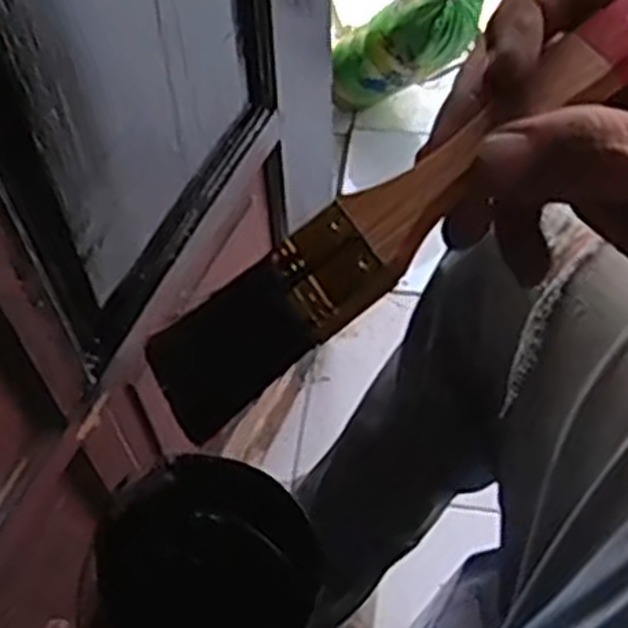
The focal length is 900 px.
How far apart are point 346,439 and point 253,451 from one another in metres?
0.34

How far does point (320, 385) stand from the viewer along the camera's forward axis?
1.15 metres

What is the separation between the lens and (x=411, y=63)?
120.0 cm

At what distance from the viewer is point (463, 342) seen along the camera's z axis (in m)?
0.59

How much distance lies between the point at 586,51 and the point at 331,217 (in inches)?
3.05

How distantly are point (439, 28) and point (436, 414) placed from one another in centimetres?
69.6

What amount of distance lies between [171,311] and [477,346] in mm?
258

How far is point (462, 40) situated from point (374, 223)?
3.307ft

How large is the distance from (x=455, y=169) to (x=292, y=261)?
1.99 inches

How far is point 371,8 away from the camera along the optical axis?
1566mm

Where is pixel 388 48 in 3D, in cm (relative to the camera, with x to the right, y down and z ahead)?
(9.8, -35.3, 120.5)

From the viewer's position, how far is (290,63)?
2.529 feet

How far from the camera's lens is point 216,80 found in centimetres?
65.6

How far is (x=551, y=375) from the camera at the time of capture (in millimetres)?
541

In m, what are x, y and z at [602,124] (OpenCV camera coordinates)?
(0.069, -0.045, 0.219)

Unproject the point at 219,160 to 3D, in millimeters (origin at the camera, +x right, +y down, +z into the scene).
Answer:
(-74, -120, 701)

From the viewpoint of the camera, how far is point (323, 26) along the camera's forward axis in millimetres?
753

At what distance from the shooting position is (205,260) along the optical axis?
0.73m
